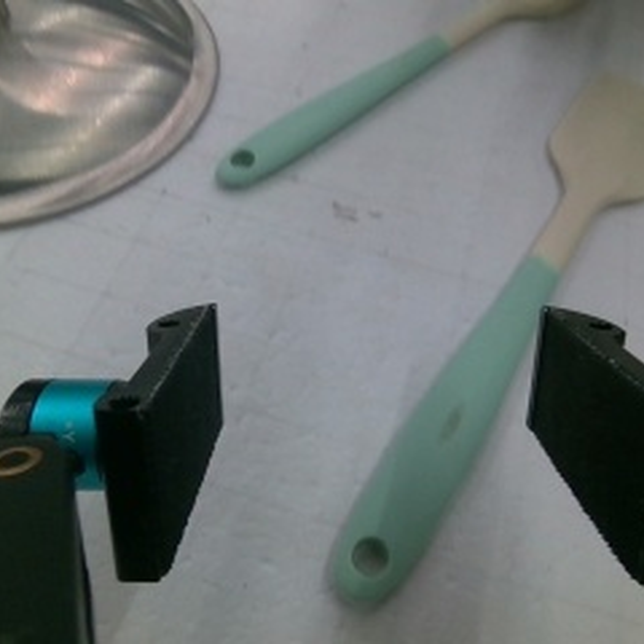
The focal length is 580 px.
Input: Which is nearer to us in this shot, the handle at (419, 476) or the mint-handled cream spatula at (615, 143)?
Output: It's the handle.
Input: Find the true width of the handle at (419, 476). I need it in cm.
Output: Looks like 1.8cm.
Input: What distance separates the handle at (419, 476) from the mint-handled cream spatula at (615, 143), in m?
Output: ~0.147m
